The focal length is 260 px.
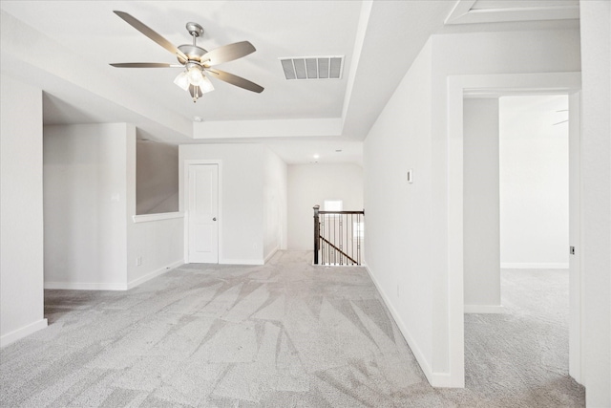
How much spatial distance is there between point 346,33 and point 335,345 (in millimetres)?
2693

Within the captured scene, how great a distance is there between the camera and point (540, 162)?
505cm

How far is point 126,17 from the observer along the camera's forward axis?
5.23 feet

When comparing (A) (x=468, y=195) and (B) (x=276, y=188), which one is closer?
(A) (x=468, y=195)

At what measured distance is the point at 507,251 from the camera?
16.5 ft

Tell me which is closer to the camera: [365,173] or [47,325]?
[47,325]

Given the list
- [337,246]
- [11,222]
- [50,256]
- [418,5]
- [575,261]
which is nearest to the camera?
[418,5]

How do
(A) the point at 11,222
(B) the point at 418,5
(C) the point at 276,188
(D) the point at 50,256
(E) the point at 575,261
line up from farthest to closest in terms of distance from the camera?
(C) the point at 276,188 → (D) the point at 50,256 → (A) the point at 11,222 → (E) the point at 575,261 → (B) the point at 418,5

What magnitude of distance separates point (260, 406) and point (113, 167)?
3860 millimetres

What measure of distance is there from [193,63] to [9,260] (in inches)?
96.3

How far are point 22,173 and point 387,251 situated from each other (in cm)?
386

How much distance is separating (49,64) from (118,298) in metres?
2.76

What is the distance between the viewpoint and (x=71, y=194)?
3.91 meters

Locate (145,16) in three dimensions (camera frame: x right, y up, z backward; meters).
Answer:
(-1.26, 1.47, -2.06)

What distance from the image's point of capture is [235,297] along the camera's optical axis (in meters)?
3.47

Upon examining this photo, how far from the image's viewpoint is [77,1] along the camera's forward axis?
1.89 m

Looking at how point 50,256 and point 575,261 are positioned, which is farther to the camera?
point 50,256

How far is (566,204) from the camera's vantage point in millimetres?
5016

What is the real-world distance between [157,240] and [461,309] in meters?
4.60

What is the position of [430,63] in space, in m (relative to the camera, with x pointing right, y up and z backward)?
(0.87, 0.98, -1.83)

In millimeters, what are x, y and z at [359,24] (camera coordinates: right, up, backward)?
(421, 1399, -2043)

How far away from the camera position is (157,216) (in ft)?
15.0

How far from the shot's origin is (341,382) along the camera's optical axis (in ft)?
5.98
